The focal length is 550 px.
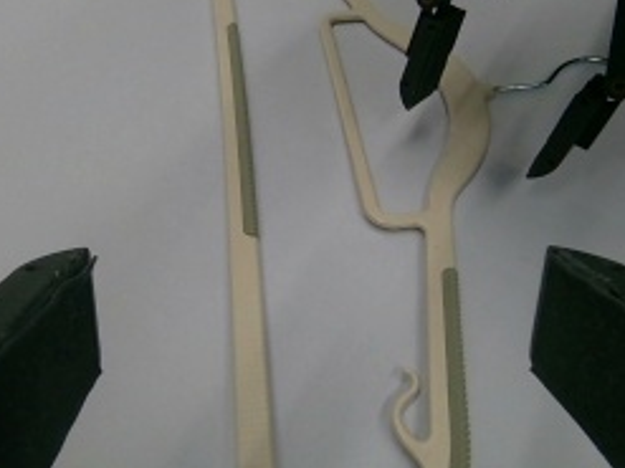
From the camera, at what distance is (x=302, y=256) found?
219 millimetres

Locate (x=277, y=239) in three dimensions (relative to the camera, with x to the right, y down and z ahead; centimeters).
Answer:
(-1.5, 0.2, 22.4)

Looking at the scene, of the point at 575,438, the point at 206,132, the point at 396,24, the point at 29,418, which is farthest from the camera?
the point at 396,24

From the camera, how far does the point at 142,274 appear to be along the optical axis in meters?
0.21

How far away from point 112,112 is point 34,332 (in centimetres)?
22.0

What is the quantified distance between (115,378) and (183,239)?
0.207ft

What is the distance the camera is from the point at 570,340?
9.1 cm

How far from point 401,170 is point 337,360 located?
95 mm

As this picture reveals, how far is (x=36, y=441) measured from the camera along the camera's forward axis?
0.236 ft

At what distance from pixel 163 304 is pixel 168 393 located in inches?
1.39

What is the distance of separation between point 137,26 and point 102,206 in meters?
0.14

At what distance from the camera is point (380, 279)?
0.21 metres

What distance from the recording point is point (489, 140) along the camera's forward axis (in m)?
0.26

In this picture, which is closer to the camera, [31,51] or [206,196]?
[206,196]

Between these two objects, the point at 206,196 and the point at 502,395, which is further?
the point at 206,196

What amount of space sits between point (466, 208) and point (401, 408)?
93 millimetres

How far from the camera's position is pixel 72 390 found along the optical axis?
8.3 centimetres

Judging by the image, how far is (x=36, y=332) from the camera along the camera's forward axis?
2.85 inches

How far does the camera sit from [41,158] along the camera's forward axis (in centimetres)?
24.9

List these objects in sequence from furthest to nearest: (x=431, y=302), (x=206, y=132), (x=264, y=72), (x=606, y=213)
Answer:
(x=264, y=72), (x=206, y=132), (x=606, y=213), (x=431, y=302)

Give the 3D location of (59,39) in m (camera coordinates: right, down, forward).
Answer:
(-0.146, -0.113, 0.305)

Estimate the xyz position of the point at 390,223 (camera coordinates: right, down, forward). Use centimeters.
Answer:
(3.1, -0.4, 22.6)

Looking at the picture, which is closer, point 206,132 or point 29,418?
point 29,418
